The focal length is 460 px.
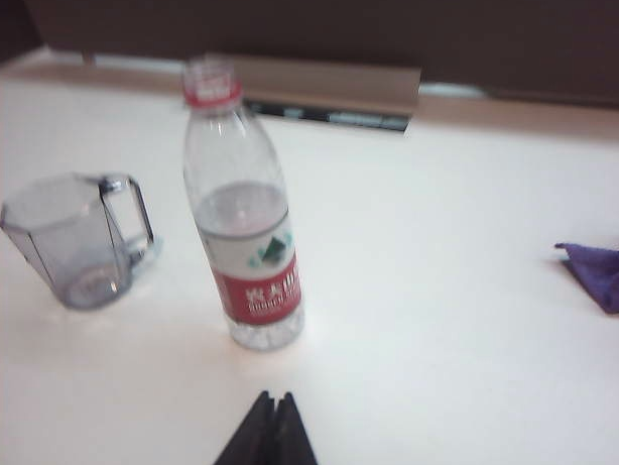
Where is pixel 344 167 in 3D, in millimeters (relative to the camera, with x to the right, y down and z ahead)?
(44, -82, 580)

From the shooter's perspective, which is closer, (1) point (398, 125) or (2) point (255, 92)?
(1) point (398, 125)

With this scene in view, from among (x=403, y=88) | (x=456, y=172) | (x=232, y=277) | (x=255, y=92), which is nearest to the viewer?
(x=232, y=277)

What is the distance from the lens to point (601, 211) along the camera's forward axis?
47.4cm

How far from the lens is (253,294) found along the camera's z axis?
319 mm

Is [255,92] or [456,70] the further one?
[255,92]

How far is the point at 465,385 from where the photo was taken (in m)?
0.334

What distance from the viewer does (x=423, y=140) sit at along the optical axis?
0.618 m

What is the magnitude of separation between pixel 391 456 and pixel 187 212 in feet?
1.136

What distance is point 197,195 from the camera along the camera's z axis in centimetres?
27.6

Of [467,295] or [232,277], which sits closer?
[232,277]

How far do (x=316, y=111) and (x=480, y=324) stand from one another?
45.0 centimetres

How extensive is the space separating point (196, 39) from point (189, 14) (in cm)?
4.1

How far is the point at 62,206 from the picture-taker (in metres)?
0.414

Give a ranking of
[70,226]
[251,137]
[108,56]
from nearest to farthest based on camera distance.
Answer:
[251,137]
[70,226]
[108,56]

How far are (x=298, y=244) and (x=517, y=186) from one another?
26.2 centimetres

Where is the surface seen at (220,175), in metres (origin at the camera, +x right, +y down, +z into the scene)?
(-0.051, -0.033, 0.266)

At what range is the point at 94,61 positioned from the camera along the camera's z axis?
0.955 metres

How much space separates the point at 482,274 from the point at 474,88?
0.426 m

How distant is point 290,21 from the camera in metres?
0.723

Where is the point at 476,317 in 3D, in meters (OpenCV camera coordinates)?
(0.140, 0.071, 0.381)

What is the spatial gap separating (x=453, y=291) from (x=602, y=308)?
4.70 inches

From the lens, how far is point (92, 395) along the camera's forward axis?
352 millimetres
